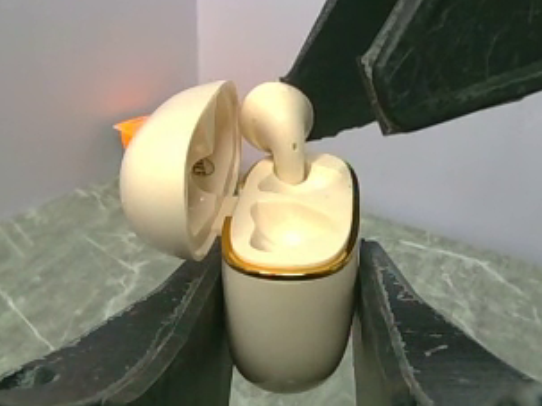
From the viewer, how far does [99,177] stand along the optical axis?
3.045 ft

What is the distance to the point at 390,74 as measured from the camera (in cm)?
11.4

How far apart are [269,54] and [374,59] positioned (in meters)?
0.817

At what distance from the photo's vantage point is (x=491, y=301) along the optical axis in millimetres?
683

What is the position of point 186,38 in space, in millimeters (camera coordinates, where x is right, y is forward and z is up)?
(-115, 965, 227)

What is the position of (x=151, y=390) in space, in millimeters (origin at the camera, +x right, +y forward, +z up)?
(-13, 78, -20)

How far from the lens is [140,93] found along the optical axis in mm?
935

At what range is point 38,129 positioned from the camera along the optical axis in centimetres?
83.1

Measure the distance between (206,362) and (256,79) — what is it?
33.57 inches

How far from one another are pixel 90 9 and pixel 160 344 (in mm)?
803

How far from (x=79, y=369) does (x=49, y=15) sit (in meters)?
0.777

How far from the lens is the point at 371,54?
0.120 meters

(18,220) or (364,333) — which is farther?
(18,220)

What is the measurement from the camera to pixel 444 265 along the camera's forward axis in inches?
29.23

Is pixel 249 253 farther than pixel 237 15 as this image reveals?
No

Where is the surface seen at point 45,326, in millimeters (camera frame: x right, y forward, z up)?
(-200, 646, -109)

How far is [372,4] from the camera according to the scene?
0.531 ft

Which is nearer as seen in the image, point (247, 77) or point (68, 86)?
point (68, 86)

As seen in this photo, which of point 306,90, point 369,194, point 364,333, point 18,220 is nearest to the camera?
point 364,333

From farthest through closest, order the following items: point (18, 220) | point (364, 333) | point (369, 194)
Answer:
point (369, 194)
point (18, 220)
point (364, 333)

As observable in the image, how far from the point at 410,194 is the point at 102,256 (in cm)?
37.2

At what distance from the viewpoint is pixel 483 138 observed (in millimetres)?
779
